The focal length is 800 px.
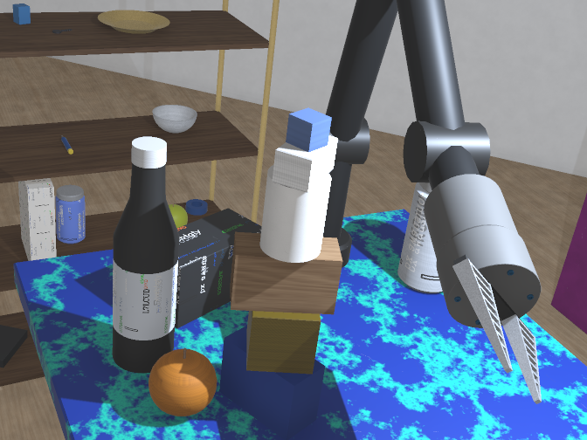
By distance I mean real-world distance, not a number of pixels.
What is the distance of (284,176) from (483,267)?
166 millimetres

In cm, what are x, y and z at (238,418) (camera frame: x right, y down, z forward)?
(-5.1, 18.4, 74.4)

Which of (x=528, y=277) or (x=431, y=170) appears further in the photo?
(x=431, y=170)

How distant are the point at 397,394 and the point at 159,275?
0.873 feet

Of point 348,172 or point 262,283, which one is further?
point 348,172

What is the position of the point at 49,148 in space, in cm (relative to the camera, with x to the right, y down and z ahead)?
(-55.7, -16.3, 184.3)

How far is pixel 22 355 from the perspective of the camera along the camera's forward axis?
2.03 metres

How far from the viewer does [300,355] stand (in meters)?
0.70

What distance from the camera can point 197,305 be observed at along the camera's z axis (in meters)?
0.86

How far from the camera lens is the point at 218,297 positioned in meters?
0.89

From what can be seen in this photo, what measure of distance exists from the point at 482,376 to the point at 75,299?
44.4 centimetres

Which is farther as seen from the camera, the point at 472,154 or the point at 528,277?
the point at 472,154

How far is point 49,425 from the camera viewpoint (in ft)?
6.06

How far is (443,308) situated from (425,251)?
71 millimetres

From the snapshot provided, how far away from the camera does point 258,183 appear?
6.571ft

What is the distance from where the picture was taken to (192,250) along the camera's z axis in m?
0.85

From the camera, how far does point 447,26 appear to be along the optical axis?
71.7 centimetres
